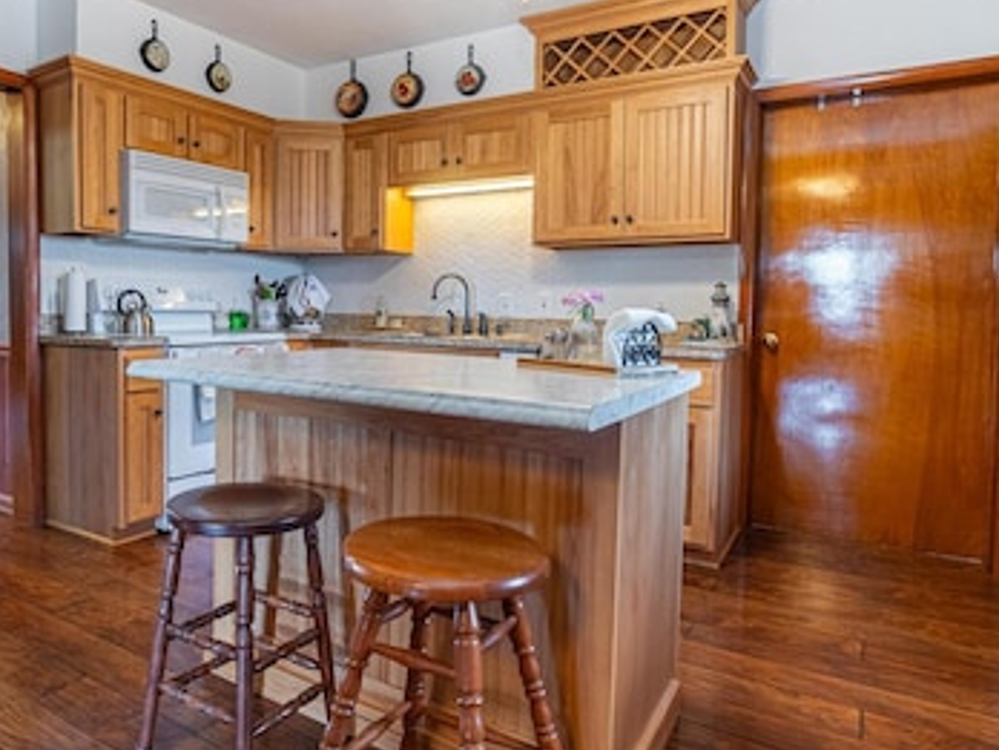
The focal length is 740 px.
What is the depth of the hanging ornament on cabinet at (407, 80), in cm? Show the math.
Edge pixels: (413, 53), (390, 99)
Actual span ≈ 30.5 cm
Span in the image = √((413 − 390)² + (99 − 53)²) = 51 px
Depth = focal length × actual span ÷ span in the image = 740 × 30.5 ÷ 51 = 442.5 cm
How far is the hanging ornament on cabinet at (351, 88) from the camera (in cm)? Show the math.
Edge pixels: (356, 62), (334, 110)
Actual span ≈ 32.7 cm
Span in the image = √((356 − 334)² + (110 − 62)²) = 53 px
Depth = focal length × actual span ÷ span in the image = 740 × 32.7 ÷ 53 = 456.6 cm
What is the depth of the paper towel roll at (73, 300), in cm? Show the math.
Edge pixels: (73, 268), (74, 333)
Actual span ≈ 32.2 cm
Span in the image = √((74 − 73)² + (333 − 268)²) = 65 px
Depth = focal length × actual span ÷ span in the image = 740 × 32.2 ÷ 65 = 366.6 cm
